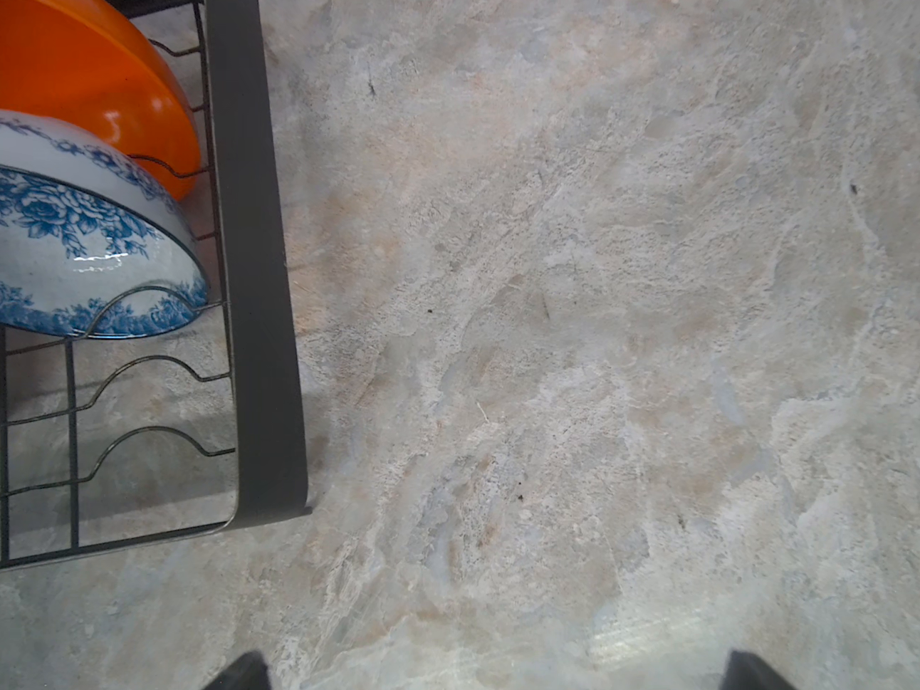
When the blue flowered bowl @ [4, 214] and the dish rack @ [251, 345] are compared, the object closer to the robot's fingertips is the dish rack.
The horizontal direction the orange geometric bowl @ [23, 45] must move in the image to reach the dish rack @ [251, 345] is right.
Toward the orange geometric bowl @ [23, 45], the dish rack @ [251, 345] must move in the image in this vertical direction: up.
